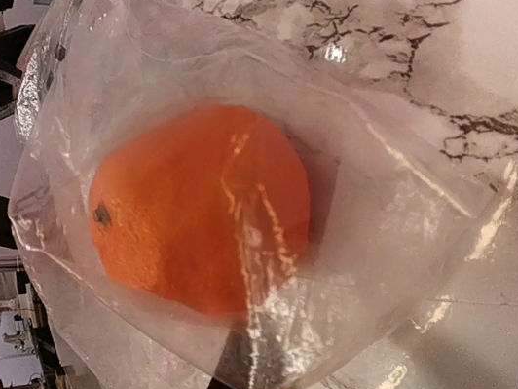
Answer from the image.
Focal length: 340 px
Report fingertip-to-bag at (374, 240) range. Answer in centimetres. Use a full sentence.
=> Right now, the bag at (374, 240) is 4.9 centimetres from the gripper tips.
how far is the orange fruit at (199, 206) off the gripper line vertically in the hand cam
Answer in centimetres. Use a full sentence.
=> Looking through the wrist camera, the vertical separation between the gripper's forward line and the orange fruit at (199, 206) is 3.7 centimetres up.
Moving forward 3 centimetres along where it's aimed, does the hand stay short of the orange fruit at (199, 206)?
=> no
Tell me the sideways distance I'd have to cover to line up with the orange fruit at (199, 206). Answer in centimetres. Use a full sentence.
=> With respect to the gripper tips, the lateral displacement of the orange fruit at (199, 206) is 1.3 centimetres left.
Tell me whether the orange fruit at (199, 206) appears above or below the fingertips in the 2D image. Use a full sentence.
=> The orange fruit at (199, 206) appears above the fingertips in the 2D image.
